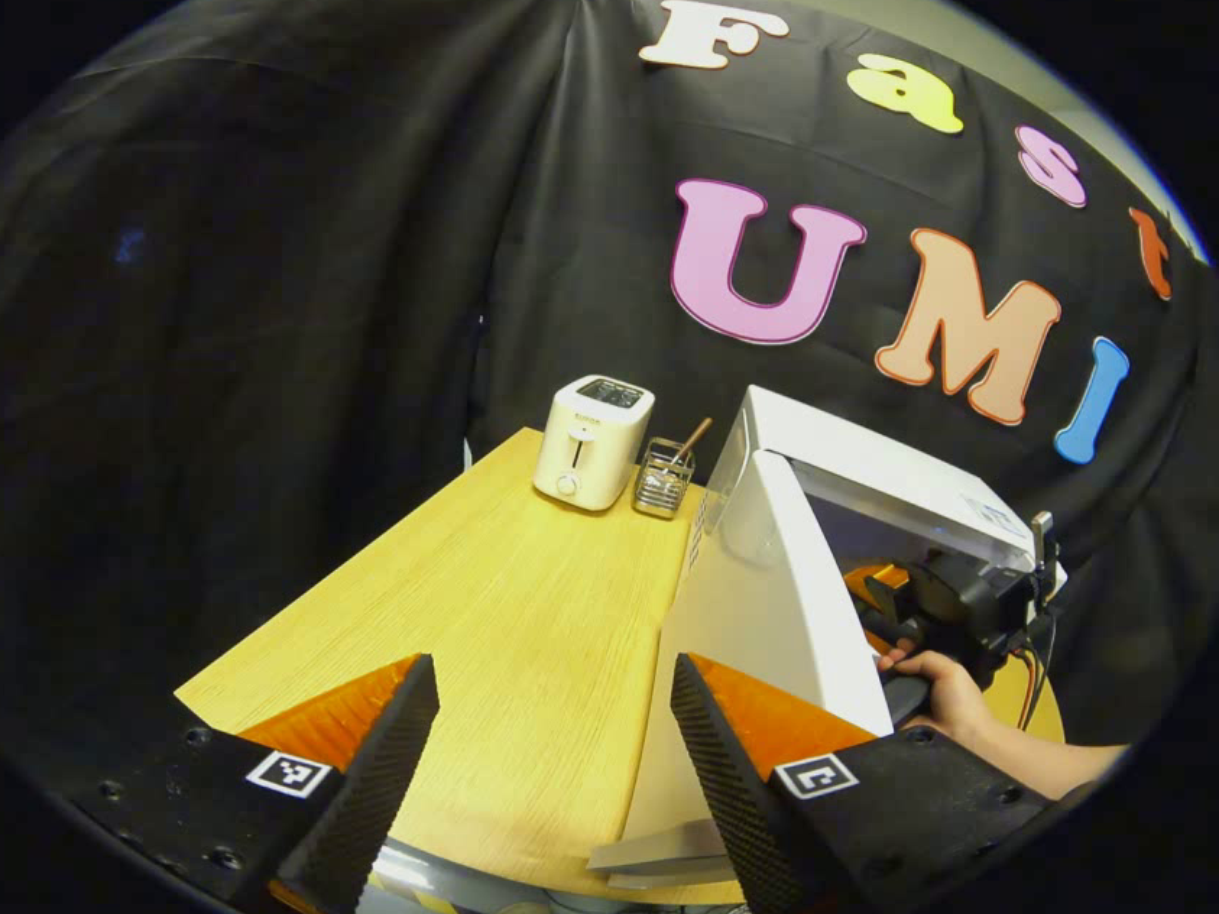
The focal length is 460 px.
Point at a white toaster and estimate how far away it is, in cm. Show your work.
Position in the image: (595, 418)
Opposite edges: (546, 427), (635, 455)
Size in the image = √((635 − 546)² + (455 − 427)²) = 93 px
True size ≈ 12.9 cm
Depth = focal length × true size ÷ size in the image = 460 × 12.9 ÷ 93 = 63.8 cm
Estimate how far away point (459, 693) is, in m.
0.335
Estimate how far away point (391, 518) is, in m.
0.825
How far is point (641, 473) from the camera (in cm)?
69.9
